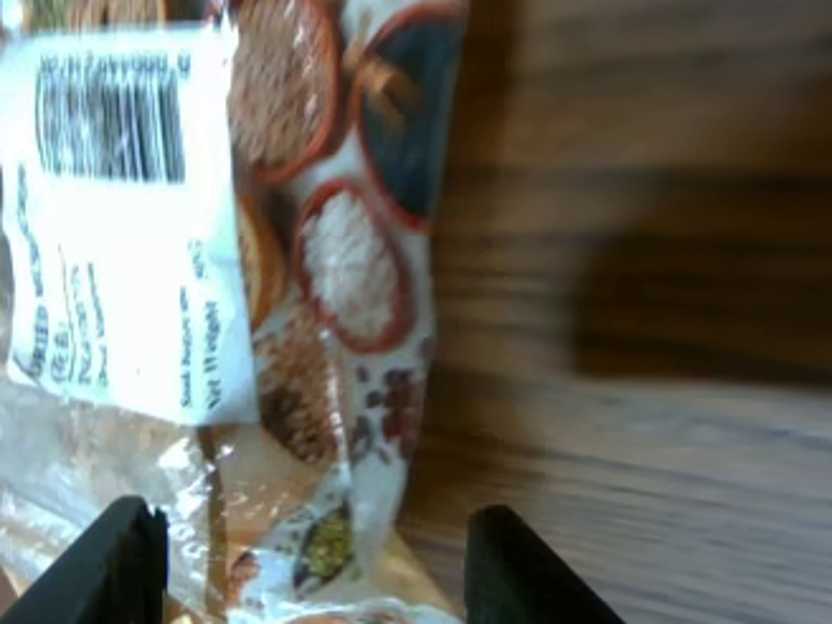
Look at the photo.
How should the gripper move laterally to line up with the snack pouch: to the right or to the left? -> left
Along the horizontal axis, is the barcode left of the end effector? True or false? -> true
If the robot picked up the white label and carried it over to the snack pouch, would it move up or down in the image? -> up
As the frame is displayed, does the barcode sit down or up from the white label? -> up
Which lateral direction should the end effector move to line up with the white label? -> left
